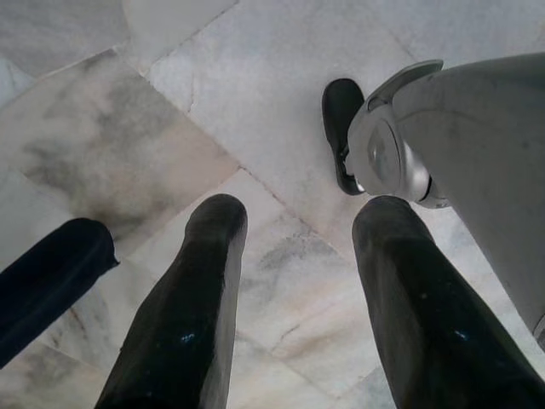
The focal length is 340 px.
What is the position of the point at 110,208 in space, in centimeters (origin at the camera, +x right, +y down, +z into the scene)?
(-29.5, 0.3, 61.8)

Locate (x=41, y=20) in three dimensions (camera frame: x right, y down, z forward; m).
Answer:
(-0.358, -0.291, 0.520)

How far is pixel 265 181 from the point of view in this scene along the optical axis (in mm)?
589

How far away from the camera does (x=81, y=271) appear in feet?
1.714

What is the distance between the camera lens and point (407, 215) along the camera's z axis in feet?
0.292

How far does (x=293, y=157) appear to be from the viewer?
57.3cm

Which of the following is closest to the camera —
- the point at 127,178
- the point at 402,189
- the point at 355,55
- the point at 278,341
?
the point at 402,189

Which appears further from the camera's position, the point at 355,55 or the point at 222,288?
the point at 355,55

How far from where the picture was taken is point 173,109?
0.555 metres

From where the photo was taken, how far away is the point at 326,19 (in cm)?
50.1

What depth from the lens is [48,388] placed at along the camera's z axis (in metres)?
0.799

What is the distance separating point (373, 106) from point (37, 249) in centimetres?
52.7

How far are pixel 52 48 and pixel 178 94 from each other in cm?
21.2

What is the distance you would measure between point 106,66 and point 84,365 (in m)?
0.642

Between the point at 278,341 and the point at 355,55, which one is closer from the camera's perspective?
the point at 355,55

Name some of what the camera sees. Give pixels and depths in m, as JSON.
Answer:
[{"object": "marble floor", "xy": [212, 103], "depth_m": 0.549}]

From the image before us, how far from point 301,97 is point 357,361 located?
0.541 meters

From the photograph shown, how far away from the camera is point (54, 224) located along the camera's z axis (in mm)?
636
